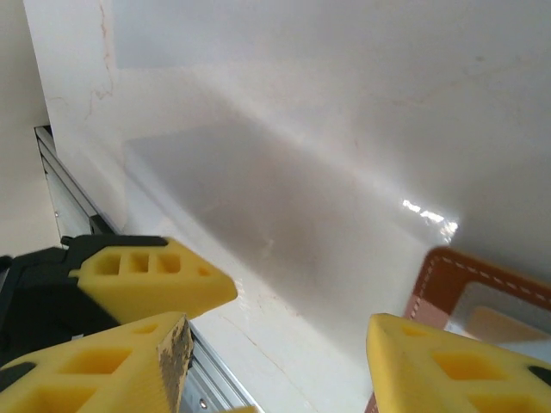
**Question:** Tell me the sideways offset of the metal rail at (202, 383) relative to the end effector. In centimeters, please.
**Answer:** 6.6 cm to the left to line up with the metal rail at (202, 383).

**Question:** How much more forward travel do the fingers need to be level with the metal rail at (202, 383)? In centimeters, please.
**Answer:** About 12.6 cm.

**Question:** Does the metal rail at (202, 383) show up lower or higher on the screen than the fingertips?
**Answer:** In the picture, the metal rail at (202, 383) appears lower than the fingertips.

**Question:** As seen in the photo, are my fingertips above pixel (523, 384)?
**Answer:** Yes.

